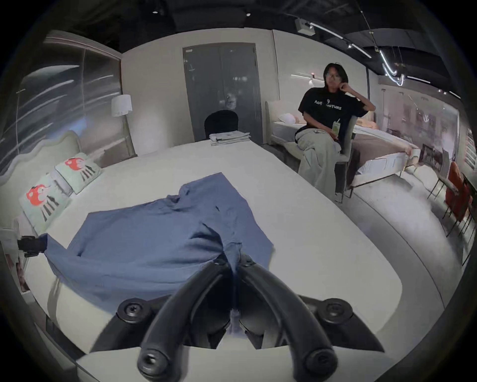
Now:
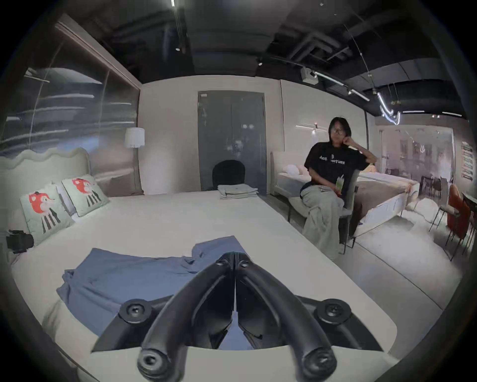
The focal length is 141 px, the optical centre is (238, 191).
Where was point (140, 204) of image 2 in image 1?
[133, 164]
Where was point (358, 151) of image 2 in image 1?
[355, 98]
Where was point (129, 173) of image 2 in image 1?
[120, 142]
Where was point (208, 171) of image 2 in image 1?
[200, 125]
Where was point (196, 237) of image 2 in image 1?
[185, 179]
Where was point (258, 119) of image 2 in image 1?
[250, 70]
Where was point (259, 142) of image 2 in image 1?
[252, 92]
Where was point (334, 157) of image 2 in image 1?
[330, 102]
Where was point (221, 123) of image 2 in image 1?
[211, 76]
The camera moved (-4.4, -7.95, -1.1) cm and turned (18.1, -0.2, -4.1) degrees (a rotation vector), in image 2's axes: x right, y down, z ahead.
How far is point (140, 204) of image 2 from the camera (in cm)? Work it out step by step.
Same point in image 1: (133, 164)
Lens distortion: too large to triangulate
Depth by eye: about 95.3 cm
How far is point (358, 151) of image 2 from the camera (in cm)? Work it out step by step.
Same point in image 1: (355, 98)
Lens distortion: too large to triangulate
Depth by eye: about 88.2 cm
